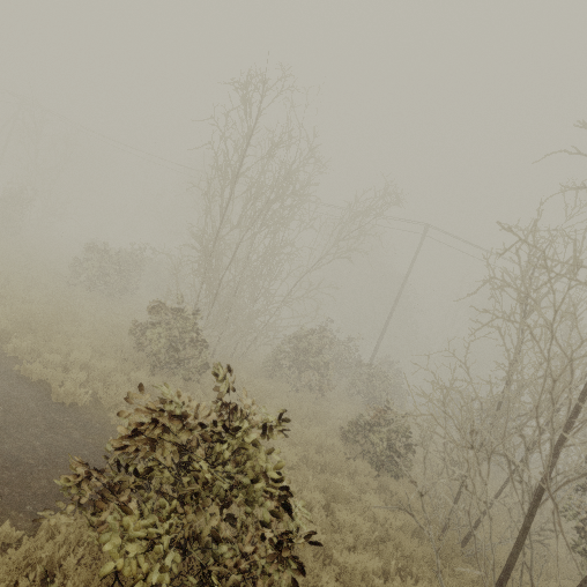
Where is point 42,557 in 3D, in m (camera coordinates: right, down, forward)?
(-2.77, 2.91, 3.93)

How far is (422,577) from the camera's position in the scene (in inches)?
270

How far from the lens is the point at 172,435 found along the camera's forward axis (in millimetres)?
3382

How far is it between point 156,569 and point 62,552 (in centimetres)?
221

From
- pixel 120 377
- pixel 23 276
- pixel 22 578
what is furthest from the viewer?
pixel 23 276

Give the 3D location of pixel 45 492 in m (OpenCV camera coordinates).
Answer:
(-3.61, 2.91, 5.20)

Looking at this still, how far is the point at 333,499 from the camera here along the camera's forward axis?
820cm

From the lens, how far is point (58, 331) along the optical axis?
11.3 m

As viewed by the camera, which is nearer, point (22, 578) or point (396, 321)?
point (22, 578)

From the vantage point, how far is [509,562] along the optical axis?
19.3 feet

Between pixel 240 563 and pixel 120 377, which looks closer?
pixel 240 563

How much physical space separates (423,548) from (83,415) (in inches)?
294

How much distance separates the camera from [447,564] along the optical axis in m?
7.16

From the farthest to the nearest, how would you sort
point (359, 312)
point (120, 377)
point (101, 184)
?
point (101, 184), point (359, 312), point (120, 377)

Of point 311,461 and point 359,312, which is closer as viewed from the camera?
point 311,461

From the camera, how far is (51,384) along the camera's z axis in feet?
27.3

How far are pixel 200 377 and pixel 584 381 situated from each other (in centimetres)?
1041

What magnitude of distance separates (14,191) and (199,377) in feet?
79.9
